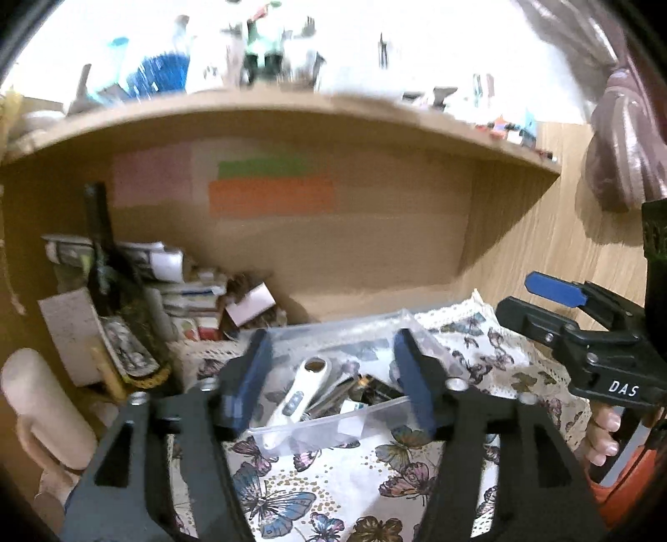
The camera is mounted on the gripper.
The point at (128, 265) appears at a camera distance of 21.1 centimetres.
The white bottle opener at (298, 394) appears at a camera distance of 29.0 centimetres.
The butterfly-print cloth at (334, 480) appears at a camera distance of 20.2 centimetres.
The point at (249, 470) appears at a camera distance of 20.0 centimetres.
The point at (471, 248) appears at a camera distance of 51.7 centimetres.
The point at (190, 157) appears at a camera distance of 31.8 centimetres.
